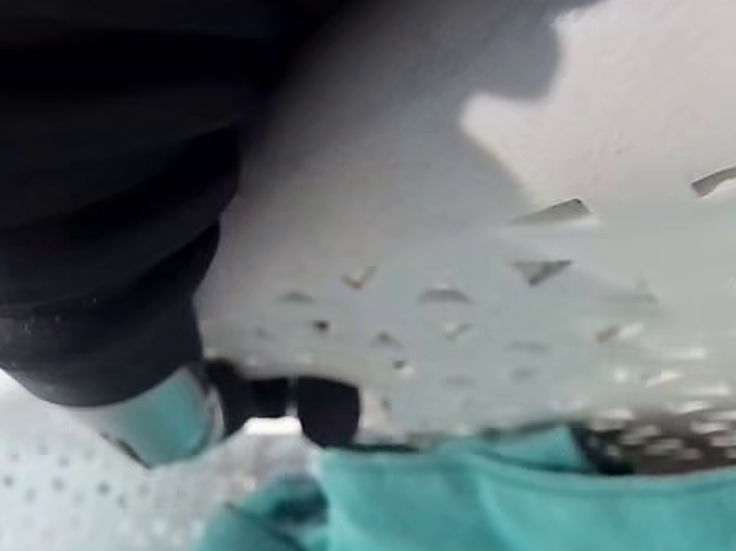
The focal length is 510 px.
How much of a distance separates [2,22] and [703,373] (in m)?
0.125

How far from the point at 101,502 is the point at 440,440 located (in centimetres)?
11.7

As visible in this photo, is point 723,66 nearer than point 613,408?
Yes

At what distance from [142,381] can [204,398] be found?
0.87 inches

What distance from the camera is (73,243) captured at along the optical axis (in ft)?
0.185

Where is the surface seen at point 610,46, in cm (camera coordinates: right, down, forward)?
(2.4, -2.2, 5.2)

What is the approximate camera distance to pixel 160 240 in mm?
63

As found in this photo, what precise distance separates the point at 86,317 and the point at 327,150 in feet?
0.126

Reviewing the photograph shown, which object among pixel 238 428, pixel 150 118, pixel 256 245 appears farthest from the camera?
pixel 238 428

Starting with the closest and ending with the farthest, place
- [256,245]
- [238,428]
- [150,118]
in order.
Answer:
[150,118]
[256,245]
[238,428]

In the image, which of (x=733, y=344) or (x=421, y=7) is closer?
(x=421, y=7)

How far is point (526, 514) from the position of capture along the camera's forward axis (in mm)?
135

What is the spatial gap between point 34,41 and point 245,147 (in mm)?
28

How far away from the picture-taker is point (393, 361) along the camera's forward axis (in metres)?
0.109

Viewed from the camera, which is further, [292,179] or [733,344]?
[733,344]

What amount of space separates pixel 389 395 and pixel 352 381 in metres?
0.012

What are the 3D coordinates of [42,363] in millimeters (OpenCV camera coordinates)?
(-45, 12, 70)

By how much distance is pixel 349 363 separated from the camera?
0.111m

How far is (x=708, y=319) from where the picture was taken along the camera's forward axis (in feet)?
0.289

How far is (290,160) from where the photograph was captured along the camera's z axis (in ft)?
0.223

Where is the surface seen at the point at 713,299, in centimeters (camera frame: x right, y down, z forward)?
(5.7, 0.4, 8.3)

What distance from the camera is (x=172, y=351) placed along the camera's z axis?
3.34 inches

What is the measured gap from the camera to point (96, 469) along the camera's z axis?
168 mm
